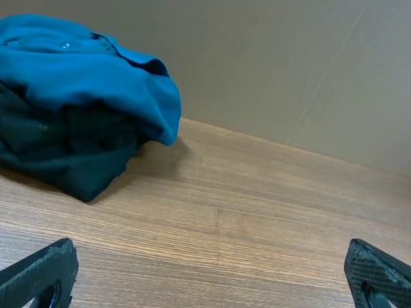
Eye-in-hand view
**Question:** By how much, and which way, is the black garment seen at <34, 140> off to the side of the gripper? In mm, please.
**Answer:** 197 millimeters left

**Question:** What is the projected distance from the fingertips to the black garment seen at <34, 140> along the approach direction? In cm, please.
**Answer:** 20.7 centimeters

